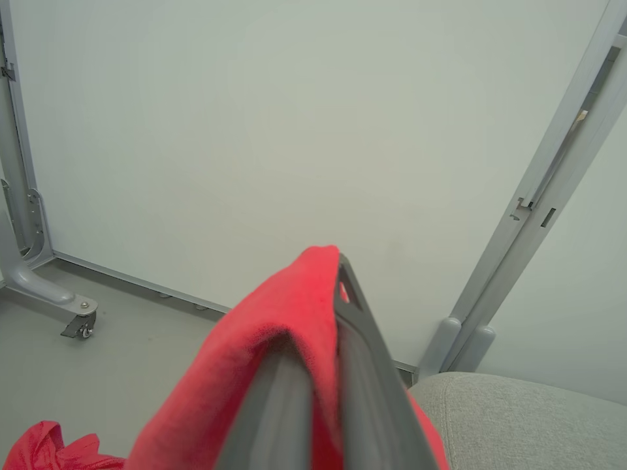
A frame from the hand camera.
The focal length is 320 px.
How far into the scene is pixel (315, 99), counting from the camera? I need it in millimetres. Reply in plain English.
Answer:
Maybe 541 mm.
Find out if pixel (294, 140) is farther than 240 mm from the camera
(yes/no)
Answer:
yes
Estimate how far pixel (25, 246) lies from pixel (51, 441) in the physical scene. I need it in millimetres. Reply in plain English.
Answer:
Roughly 584 mm.
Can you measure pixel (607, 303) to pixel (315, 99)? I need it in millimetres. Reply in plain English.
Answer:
Estimated: 638 mm.
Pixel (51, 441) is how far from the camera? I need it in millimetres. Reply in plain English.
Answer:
Approximately 364 mm.
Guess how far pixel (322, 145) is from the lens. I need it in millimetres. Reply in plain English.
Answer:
Looks like 566 mm.
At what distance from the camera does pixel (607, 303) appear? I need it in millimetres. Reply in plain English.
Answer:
It's about 551 mm away.
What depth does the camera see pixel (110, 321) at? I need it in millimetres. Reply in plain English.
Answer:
I'd say 759 mm.
